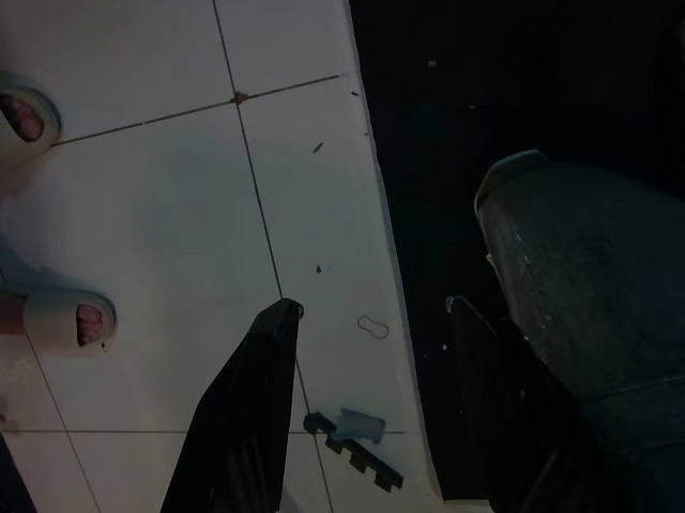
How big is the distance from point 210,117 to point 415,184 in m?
0.303

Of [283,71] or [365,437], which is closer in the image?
[283,71]

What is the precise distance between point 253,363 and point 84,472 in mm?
1016

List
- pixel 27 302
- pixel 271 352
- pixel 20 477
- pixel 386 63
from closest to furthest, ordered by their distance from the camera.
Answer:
pixel 271 352, pixel 386 63, pixel 27 302, pixel 20 477

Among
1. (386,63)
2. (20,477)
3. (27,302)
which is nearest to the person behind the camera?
(386,63)

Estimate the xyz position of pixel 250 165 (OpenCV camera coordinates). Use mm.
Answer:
(-135, -119, 632)

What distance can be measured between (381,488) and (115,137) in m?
0.739

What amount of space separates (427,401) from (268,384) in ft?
2.264

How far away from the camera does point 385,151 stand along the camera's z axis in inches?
23.47

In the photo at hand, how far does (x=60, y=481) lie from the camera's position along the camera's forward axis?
2.858 feet

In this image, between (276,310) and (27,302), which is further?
(27,302)

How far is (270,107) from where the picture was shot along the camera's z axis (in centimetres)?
60.3

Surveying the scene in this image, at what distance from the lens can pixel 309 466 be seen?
78.6cm

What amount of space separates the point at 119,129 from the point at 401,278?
18.36 inches

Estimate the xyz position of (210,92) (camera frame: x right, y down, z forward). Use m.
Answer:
(-0.186, -0.215, 0.607)

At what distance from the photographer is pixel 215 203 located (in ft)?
2.151

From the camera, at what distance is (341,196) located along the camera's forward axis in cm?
62.4

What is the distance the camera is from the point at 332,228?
63.9cm

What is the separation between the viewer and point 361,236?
2.084 ft

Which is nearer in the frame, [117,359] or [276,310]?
[276,310]

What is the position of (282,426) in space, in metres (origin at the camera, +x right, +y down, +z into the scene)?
(-0.013, 0.037, 0.090)

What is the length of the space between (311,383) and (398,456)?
0.210 metres

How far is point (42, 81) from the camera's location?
0.633 meters
